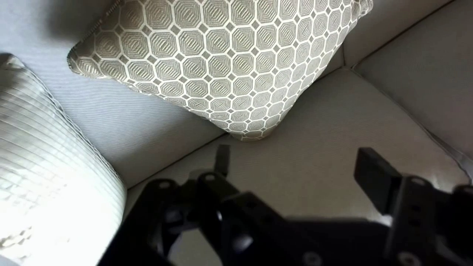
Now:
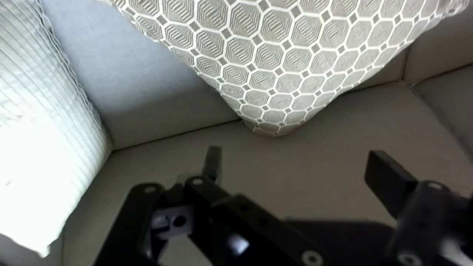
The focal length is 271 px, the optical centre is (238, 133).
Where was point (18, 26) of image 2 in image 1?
[43, 115]
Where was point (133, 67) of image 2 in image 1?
[131, 117]
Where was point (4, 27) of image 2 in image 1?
[34, 120]
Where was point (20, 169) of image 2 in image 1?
[71, 227]
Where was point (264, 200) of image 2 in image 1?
[267, 192]
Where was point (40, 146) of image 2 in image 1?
[80, 204]
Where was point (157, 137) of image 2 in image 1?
[162, 167]
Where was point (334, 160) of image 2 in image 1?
[310, 146]
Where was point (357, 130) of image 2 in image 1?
[321, 117]
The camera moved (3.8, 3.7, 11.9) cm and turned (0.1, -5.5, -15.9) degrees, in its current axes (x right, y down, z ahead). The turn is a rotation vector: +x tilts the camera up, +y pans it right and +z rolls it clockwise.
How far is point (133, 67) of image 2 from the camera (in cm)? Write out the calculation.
In image 1: (131, 117)
Lens distortion: small
Corrected for the turn = (131, 117) rotated by (-0.1, 5.5, 15.9) degrees = (168, 94)
Parallax in x = 168 - 133 = 35 px
Pixels from centre = 168 - 238 = -70 px
Depth = (focal length * move right - pixels from centre * move ahead) / parallax = (271 * 3.8 - (-70) * 11.9) / 35 = (1029.8 - (-833)) / 35 = 1862.8 / 35 = 53.2 cm
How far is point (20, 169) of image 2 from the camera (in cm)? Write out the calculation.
In image 1: (71, 227)
Lens distortion: small
Corrected for the turn = (71, 227) rotated by (-0.1, 5.5, 15.9) degrees = (87, 179)
Parallax in x = 87 - 20 = 67 px
Pixels from centre = 87 - 238 = -151 px
Depth = (focal length * move right - pixels from centre * move ahead) / parallax = (271 * 3.8 - (-151) * 11.9) / 67 = (1029.8 - (-1796.9)) / 67 = 2826.7 / 67 = 42.2 cm
